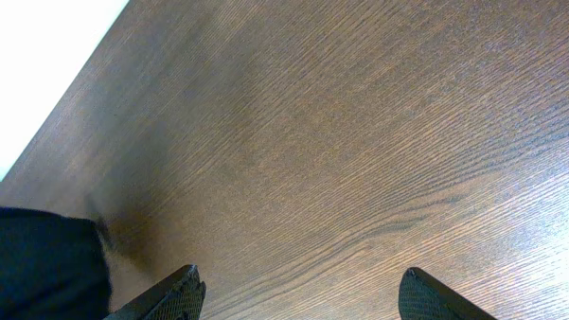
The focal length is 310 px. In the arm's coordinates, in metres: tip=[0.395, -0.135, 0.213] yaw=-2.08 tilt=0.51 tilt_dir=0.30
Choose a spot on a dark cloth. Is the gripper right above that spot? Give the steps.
Dark cloth: at (55, 290)
Spot straight below the gripper: (386, 187)
Offset right in the picture ≈ -0.349 m
Offset up in the picture ≈ -0.123 m
Picture right, in the arm's axes = (cos(yaw), sin(yaw)) = (cos(-2.08), sin(-2.08)) = (-0.487, -0.873)
Picture up, in the arm's axes = (-sin(yaw), cos(yaw)) = (0.873, -0.487)
Move = offset right × picture right + offset up × picture up = -0.349 × (-0.487, -0.873) + (-0.123) × (0.873, -0.487) = (0.063, 0.365) m
New position = tip + move = (0.395, -0.135) + (0.063, 0.365) = (0.458, 0.230) m
Distance to move = √(0.063² + 0.365²) = 0.370 m
Lined up (within 0.02 m)? 0.370 ≥ 0.02, so no
